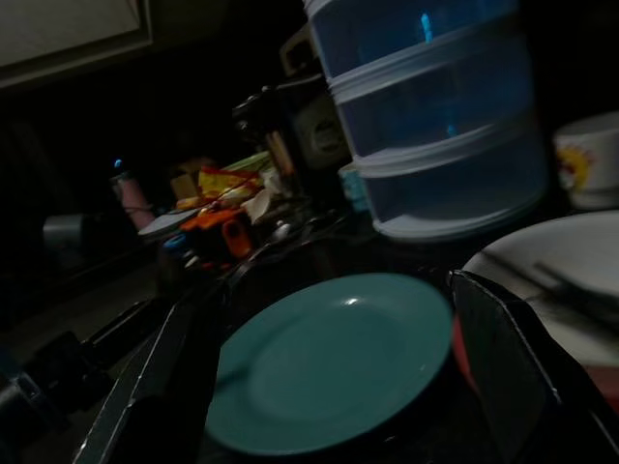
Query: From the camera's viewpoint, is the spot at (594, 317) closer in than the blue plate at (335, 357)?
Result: yes
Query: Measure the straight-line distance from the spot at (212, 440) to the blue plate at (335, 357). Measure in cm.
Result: 11.2 cm
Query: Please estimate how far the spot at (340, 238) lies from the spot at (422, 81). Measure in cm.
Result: 26.1 cm
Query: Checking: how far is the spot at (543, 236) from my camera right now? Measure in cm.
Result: 29.8 cm
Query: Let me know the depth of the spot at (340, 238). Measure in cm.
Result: 61.2 cm
